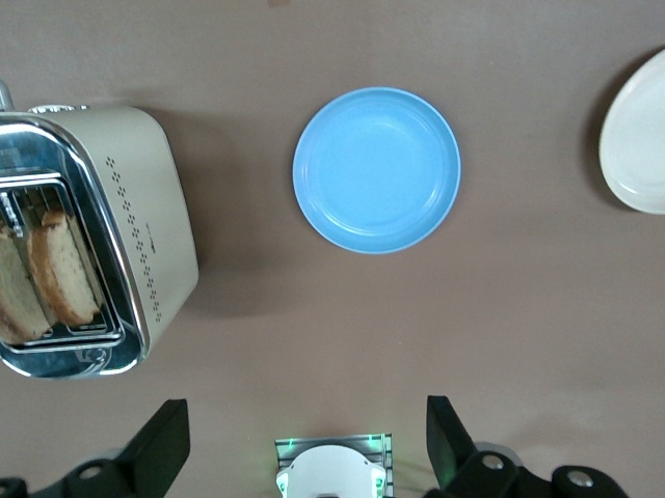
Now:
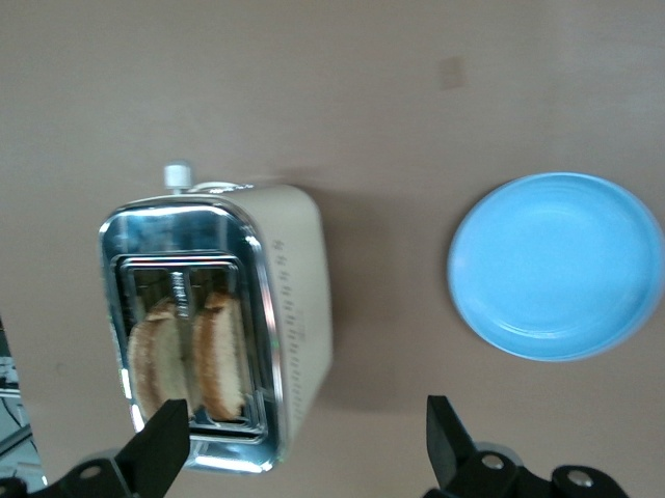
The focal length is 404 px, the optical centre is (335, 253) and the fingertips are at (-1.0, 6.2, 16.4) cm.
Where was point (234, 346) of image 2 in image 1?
[77, 259]
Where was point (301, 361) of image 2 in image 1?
[153, 270]
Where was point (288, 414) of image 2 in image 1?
[144, 317]
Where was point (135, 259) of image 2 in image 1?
out of view
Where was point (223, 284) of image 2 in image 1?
[59, 203]
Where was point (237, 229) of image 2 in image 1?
[59, 148]
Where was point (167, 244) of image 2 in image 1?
out of view
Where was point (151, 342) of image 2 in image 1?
out of view
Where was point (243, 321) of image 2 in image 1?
[83, 236]
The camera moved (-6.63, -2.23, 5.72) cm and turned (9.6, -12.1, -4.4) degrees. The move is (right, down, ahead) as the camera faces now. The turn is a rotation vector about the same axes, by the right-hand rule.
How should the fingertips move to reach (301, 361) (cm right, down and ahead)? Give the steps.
Same point in image 1: (153, 270)
Lens distortion: small
Without the rotation = (153, 270) rotated by (-9.6, 12.1, 4.4) degrees = (243, 325)
Parallax in x = 243 − 301 = -58 px
Pixels from centre = 243 − 335 = -92 px
Depth = (focal length × move right − pixels from centre × move ahead) / parallax = (404 × (-6.63) − (-92) × 5.72) / (-58) = (-2678.52 − (-526.24)) / (-58) = -2152.28 / (-58) = 37.1 cm
Right of the camera = (x − centre x) × depth / focal length = (301 − 335) × 37.1 / 404 = -3.1 cm
Down from the camera = (y − centre y) × depth / focal length = (361 − 253) × 37.1 / 404 = 9.9 cm
From the fingertips = (right, down, depth) − fingertips = (-3.1, 9.9, 37.1) − (-1.0, 6.2, 16.4) = (-2.1, 3.7, 20.7) cm
If I closed now, would that point be between the fingertips? no
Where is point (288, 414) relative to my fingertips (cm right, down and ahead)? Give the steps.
Same point in image 1: (144, 317)
Lens distortion: small
Without the rotation = (144, 317) rotated by (-9.6, 12.1, 4.4) degrees = (229, 370)
Parallax in x = 229 − 288 = -59 px
Pixels from centre = 229 − 335 = -106 px
Depth = (focal length × move right − pixels from centre × move ahead) / parallax = (404 × (-6.63) − (-106) × 5.72) / (-59) = (-2678.52 − (-606.32)) / (-59) = -2072.2 / (-59) = 35.1 cm
Right of the camera ≈ -4.2 cm
Down from the camera ≈ 14.1 cm
From the fingertips = (right, down, depth) − fingertips = (-4.2, 14.1, 35.1) − (-1.0, 6.2, 16.4) = (-3.2, 7.9, 18.7) cm
If I closed now, would that point be between the fingertips? no
